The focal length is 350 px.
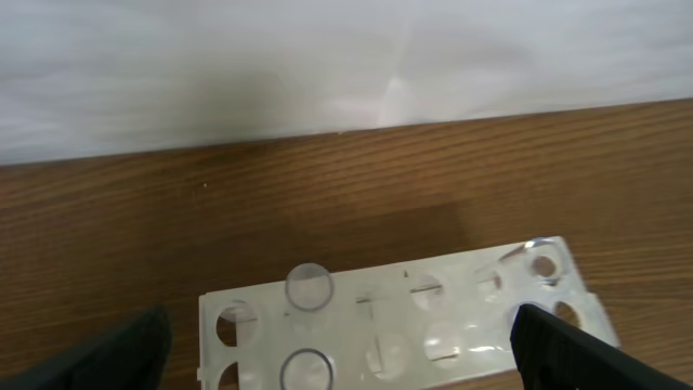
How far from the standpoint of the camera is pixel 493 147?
0.311 meters

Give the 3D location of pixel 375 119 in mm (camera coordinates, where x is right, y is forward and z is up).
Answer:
(31, 300, 65)

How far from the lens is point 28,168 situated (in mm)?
271

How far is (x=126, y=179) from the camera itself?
27.3 centimetres

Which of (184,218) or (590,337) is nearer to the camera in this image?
(590,337)

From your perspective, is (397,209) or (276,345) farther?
(397,209)

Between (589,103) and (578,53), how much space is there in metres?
0.083

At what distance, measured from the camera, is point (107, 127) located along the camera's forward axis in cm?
25.8

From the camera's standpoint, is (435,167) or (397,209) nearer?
(397,209)

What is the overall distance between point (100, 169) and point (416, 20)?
0.261 metres

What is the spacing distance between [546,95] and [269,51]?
24.6 centimetres

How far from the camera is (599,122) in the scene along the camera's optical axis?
1.094ft

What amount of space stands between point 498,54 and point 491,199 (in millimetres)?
112

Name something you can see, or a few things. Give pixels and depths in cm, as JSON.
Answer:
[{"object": "rack", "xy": [434, 324], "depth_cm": 15.7}]

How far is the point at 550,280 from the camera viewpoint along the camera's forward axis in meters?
0.169

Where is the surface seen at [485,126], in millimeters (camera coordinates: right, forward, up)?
(135, 322, 64)

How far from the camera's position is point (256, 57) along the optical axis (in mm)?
228

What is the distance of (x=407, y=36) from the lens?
0.767 feet
